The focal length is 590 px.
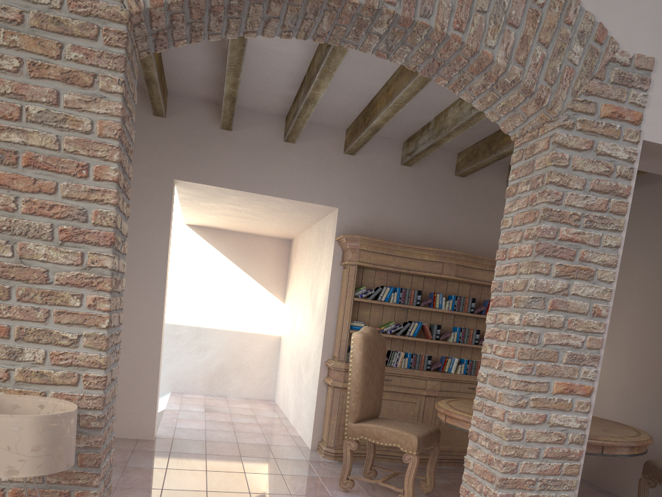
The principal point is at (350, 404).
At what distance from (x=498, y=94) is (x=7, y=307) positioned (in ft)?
7.41

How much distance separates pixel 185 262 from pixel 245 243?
84 centimetres

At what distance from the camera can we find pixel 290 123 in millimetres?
4666

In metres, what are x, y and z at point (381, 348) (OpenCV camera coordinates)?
(0.24, -0.43, 4.48)

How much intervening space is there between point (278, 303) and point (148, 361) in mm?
3329

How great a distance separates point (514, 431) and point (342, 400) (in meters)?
2.63

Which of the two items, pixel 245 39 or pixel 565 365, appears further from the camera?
pixel 245 39

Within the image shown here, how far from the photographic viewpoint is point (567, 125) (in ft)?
8.43

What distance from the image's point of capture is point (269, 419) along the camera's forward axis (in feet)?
22.5

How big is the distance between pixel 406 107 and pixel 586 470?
3695 millimetres

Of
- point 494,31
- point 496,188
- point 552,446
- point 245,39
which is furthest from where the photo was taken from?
point 496,188

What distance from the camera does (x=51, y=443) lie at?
6.41 ft

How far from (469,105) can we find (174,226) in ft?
15.9

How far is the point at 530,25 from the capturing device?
2.45 meters

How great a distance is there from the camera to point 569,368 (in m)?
2.78

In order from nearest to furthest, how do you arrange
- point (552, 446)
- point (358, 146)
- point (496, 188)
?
1. point (552, 446)
2. point (358, 146)
3. point (496, 188)

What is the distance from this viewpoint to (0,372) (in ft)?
7.19

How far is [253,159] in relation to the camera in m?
5.02

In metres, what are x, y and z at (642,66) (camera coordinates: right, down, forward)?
(1.30, -1.51, 2.61)

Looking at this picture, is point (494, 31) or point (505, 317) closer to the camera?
point (494, 31)

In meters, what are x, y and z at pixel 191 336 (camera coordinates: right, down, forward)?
(-2.17, -0.94, 7.95)

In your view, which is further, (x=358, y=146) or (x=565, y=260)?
(x=358, y=146)

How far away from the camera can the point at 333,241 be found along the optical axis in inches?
210
